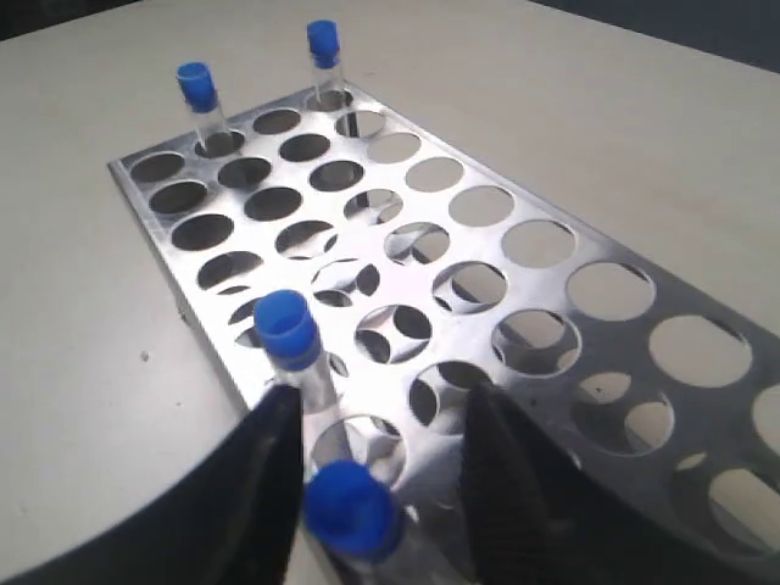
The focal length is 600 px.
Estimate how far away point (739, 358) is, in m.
0.244
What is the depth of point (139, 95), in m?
0.519
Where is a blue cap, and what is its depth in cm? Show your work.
Pixel: (350, 511)
Opposite edges: (323, 543), (382, 484)
Span in the image = √((382 − 323)² + (543 − 484)²) = 83 px
Physical span ≈ 1.2 cm
Depth = focal length × physical span / span in the image = 600 × 1.2 / 83 = 8.7 cm
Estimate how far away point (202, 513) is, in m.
0.073
